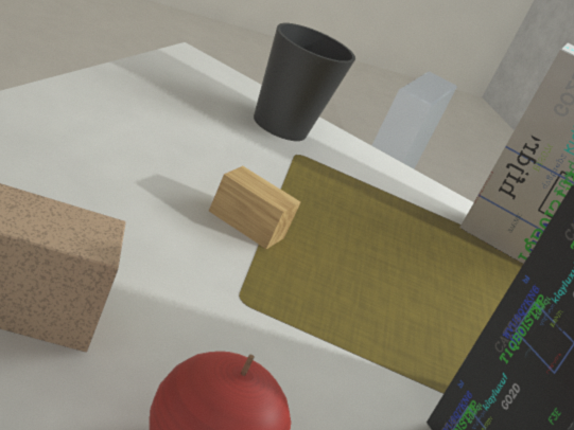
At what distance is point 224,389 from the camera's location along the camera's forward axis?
384mm

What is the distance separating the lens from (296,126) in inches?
30.73

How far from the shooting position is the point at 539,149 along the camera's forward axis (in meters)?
0.724

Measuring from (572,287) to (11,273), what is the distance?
26.8 centimetres

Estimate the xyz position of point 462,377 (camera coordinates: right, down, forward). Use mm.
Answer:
(94, 87, 498)

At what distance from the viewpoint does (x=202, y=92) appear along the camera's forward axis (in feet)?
2.639

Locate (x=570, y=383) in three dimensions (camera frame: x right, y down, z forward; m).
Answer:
(0.134, 0.080, 0.441)

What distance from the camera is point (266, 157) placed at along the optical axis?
2.430 feet

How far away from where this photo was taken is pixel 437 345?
0.595 m

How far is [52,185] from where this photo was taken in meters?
0.574

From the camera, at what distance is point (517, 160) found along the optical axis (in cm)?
73.4
